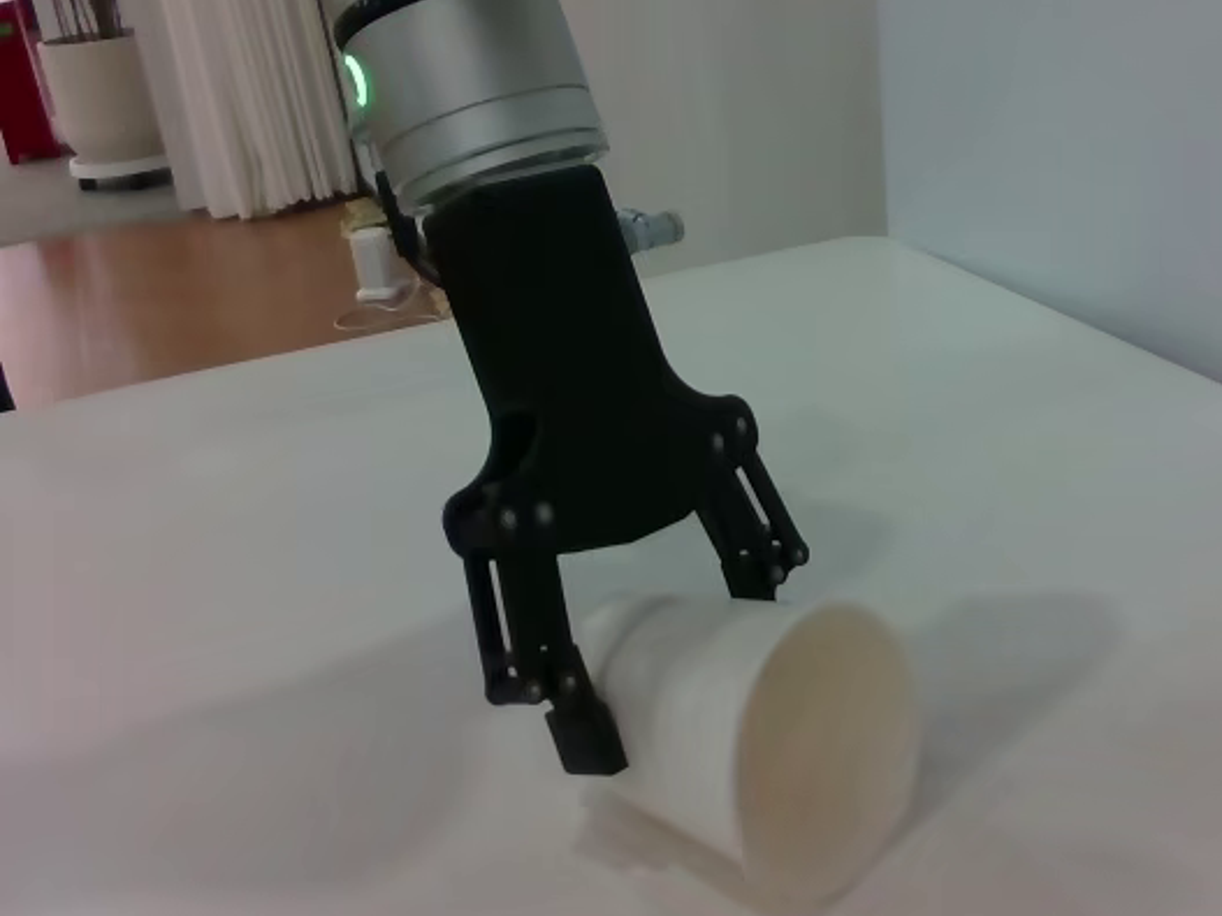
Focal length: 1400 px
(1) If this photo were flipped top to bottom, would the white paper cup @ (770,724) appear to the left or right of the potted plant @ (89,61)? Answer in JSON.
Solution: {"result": "right"}
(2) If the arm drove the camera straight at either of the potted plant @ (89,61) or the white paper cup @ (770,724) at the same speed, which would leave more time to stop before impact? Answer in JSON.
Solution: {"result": "the potted plant"}
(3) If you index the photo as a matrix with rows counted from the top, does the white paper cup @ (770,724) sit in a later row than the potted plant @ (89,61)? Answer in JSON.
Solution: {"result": "yes"}
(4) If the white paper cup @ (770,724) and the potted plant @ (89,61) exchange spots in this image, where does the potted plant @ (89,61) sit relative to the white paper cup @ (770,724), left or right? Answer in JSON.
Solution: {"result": "right"}
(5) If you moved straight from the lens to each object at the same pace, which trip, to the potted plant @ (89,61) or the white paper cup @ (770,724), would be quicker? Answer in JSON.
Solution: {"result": "the white paper cup"}
